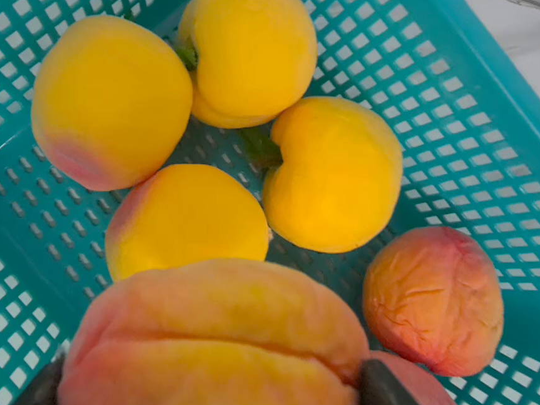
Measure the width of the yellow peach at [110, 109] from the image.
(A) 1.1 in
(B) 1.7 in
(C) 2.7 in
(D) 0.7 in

(C)

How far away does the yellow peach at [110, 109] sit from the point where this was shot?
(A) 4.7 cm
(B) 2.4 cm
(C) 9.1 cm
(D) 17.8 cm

(D)

